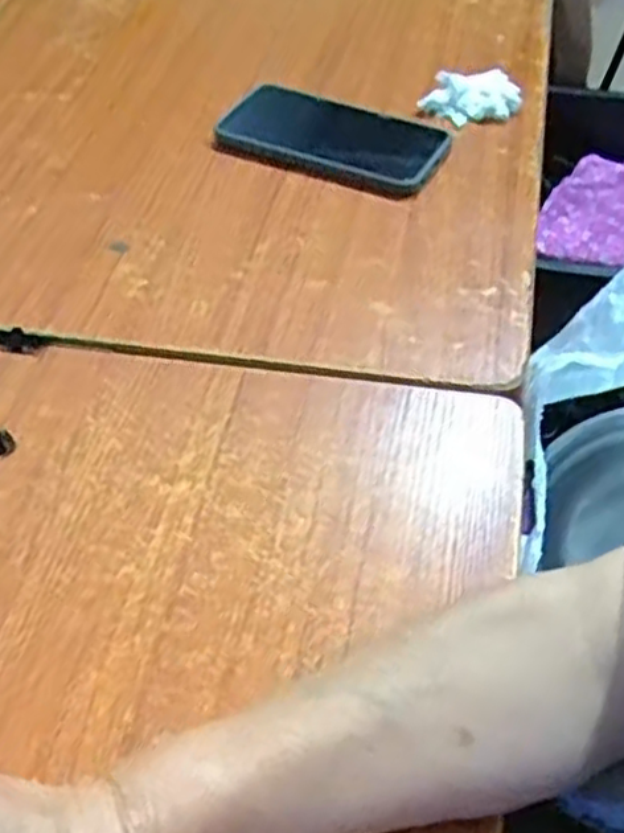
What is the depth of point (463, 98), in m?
0.668
